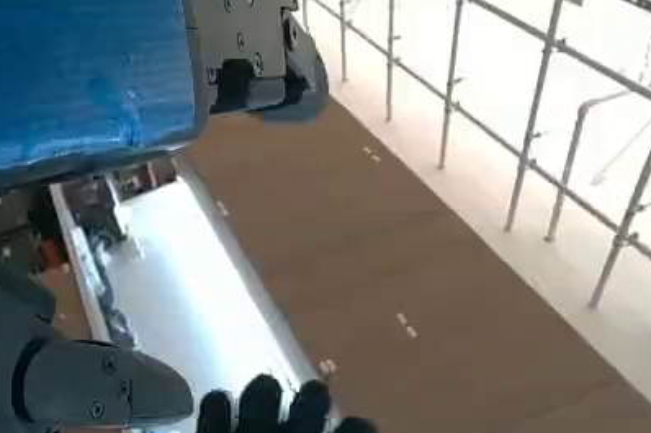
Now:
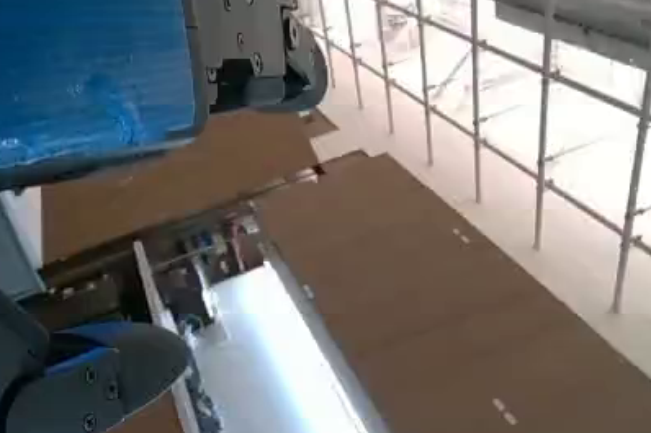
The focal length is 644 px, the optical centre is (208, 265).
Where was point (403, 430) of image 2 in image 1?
[312, 344]
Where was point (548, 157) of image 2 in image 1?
[457, 79]
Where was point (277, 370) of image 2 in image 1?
[190, 287]
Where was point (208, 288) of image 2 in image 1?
[120, 204]
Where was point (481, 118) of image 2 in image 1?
[395, 36]
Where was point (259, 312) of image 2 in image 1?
[172, 232]
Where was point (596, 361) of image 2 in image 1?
[490, 278]
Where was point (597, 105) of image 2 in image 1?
[507, 28]
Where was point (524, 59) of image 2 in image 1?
out of view
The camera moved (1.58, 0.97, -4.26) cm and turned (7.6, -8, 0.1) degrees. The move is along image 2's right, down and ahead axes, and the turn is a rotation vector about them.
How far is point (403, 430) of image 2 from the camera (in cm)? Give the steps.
Same point in image 1: (312, 344)
Lens distortion: small
Without the rotation = (312, 344) rotated by (-7.6, 8, -0.1) degrees = (411, 437)
Disparity in x = 411 - 403 = 8 px, too small to triangulate
Estimated depth ≈ 225.9 cm
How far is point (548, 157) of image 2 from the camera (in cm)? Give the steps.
Same point in image 1: (457, 79)
Lens distortion: small
Without the rotation = (457, 79) rotated by (-7.6, 8, -0.1) degrees = (557, 159)
Disparity in x = 557 - 548 = 9 px, too small to triangulate
Estimated depth ≈ 318.1 cm
